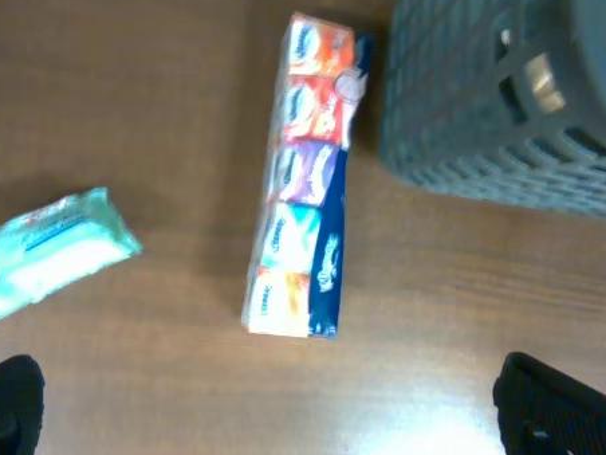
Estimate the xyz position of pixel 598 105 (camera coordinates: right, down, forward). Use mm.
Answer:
(107, -44, 160)

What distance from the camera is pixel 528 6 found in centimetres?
19.5

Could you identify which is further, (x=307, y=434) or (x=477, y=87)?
(x=307, y=434)

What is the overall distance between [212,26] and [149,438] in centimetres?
37.2

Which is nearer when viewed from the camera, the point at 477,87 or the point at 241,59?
the point at 477,87

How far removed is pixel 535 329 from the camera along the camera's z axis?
0.469m

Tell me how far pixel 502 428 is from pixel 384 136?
13.55 inches

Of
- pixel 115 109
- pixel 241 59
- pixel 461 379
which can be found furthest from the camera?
pixel 461 379

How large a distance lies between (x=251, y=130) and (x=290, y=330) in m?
0.185

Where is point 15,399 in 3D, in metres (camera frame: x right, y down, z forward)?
(-0.046, 0.027, 0.067)

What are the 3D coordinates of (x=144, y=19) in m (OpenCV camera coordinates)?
(-0.145, -0.189, 0.387)

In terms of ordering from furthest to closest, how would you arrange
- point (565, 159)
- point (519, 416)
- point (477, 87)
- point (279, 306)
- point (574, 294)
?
1. point (574, 294)
2. point (279, 306)
3. point (477, 87)
4. point (565, 159)
5. point (519, 416)

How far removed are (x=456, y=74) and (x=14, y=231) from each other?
327 millimetres

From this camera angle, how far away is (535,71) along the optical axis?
193mm

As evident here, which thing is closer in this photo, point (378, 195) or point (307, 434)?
point (307, 434)

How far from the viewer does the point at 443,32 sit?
0.295 m

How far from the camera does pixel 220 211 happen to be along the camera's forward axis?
0.392 meters

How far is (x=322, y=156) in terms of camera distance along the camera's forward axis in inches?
13.84

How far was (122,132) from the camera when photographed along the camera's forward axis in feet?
1.231

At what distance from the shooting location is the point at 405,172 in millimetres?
387

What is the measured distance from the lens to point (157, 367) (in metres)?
0.369

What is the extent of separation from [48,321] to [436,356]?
1.168 feet

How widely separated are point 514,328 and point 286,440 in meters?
0.261
